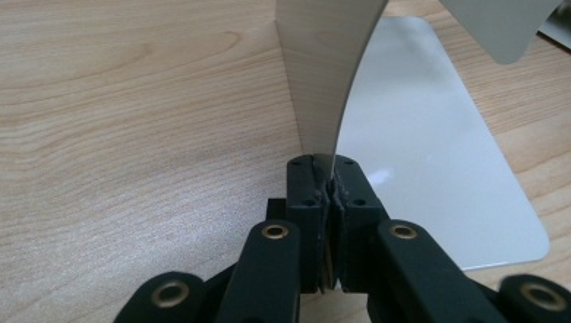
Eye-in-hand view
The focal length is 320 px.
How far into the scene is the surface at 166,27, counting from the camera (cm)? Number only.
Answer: 15.6
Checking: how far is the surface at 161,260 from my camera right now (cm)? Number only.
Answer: 9.8
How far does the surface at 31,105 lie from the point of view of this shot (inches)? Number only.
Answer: 4.9
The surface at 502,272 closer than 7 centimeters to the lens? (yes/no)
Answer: no
